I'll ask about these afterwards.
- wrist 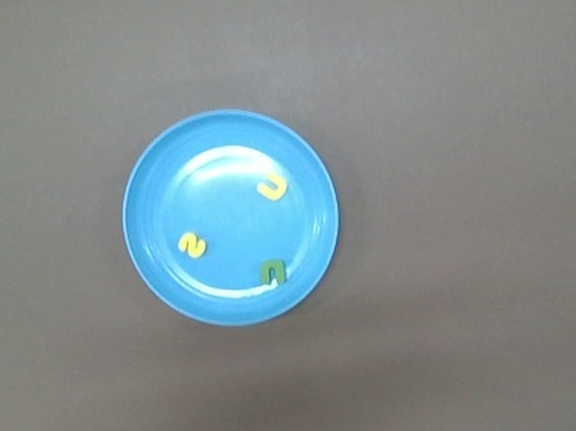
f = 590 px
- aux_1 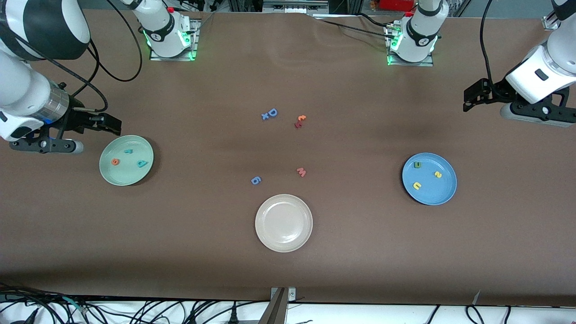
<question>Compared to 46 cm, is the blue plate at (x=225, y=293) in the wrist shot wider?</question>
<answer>No</answer>
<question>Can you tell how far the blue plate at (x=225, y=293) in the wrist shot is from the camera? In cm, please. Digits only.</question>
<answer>56.5</answer>
